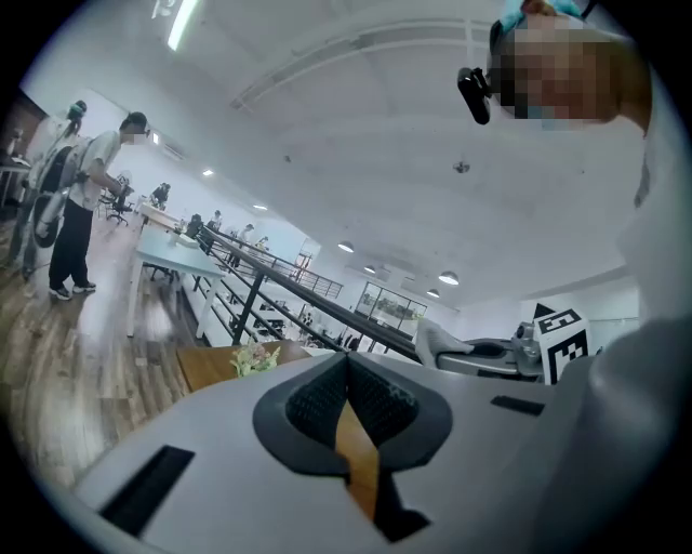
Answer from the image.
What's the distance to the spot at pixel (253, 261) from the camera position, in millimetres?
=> About 1367mm
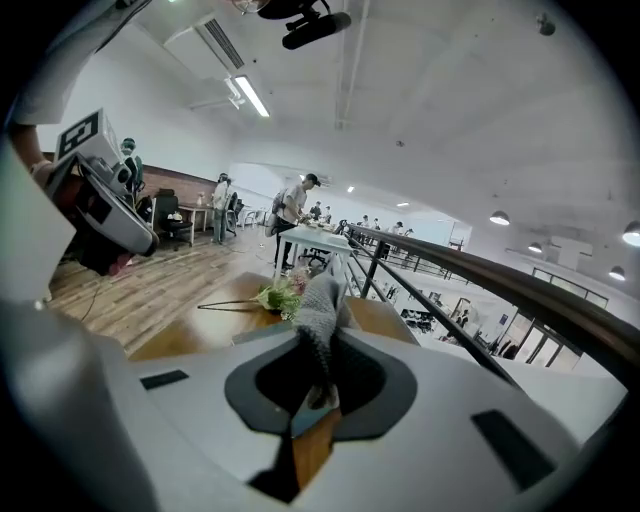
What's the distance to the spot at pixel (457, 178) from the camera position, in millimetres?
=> About 2857mm
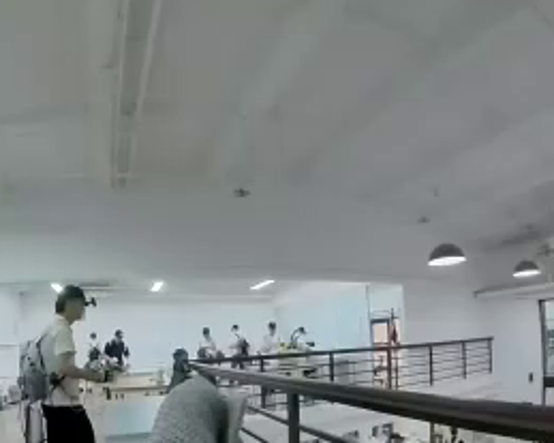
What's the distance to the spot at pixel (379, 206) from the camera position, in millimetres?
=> About 5215mm
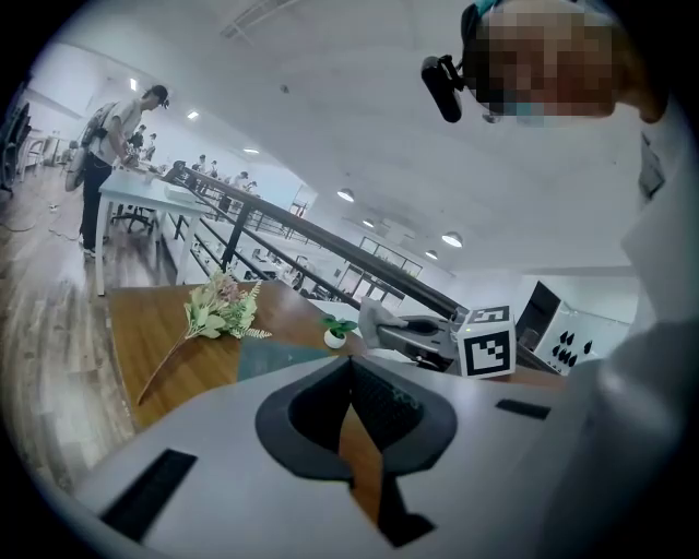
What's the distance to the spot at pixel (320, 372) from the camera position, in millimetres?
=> About 82mm
